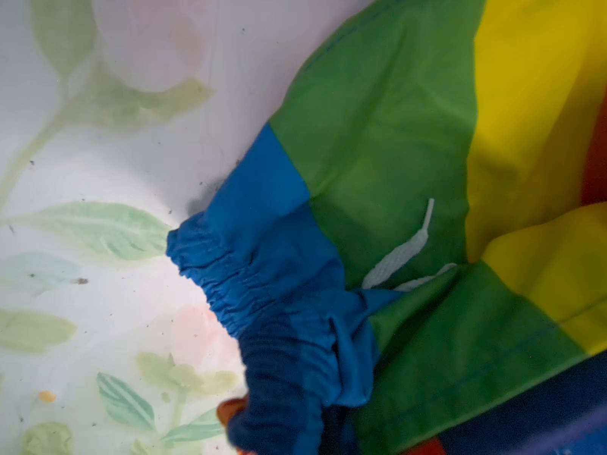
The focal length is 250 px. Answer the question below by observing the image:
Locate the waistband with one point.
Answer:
[260,275]

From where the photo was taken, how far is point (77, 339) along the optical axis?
0.12m

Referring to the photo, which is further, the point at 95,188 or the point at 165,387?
the point at 165,387

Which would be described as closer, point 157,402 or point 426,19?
point 426,19

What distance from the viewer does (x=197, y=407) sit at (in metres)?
0.15

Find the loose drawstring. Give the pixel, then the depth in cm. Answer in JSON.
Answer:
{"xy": [403, 256], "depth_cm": 13.2}

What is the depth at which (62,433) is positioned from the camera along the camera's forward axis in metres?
0.14

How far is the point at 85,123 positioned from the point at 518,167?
189 millimetres

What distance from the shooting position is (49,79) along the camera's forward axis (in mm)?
93

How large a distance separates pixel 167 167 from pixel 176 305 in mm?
64

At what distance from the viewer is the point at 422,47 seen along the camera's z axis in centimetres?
10.0

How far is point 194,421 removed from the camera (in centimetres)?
15.4

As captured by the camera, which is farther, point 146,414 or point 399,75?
point 146,414

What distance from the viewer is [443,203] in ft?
0.42

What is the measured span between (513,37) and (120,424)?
0.27 m

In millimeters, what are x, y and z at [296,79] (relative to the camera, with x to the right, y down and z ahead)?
(-3, -52, 99)

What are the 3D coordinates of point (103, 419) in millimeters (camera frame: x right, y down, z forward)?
(-120, 107, 144)

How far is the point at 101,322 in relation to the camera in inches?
4.89
